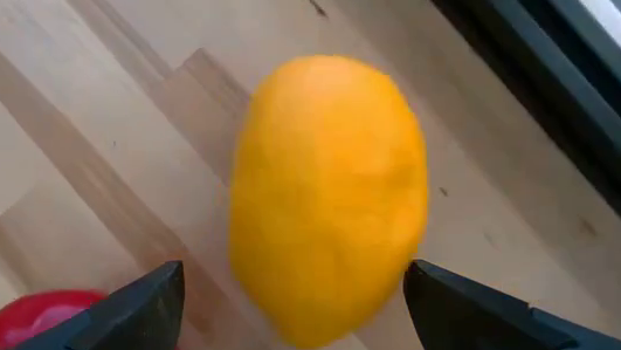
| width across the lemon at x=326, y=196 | 5.5 centimetres |
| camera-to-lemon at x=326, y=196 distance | 9.6 centimetres |
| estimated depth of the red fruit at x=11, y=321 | 10.3 centimetres |
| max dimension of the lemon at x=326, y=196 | 8.1 centimetres |
